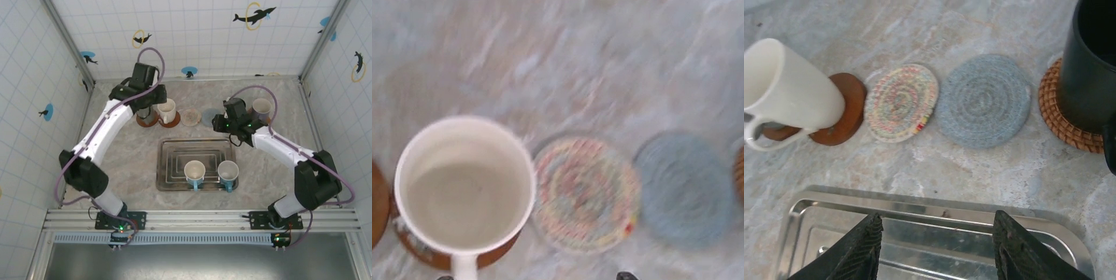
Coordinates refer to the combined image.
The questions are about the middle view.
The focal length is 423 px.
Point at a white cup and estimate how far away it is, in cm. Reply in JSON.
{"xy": [462, 187], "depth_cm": 34.5}
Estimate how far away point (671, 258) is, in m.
0.378
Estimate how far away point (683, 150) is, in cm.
40.7
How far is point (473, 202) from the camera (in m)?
0.350
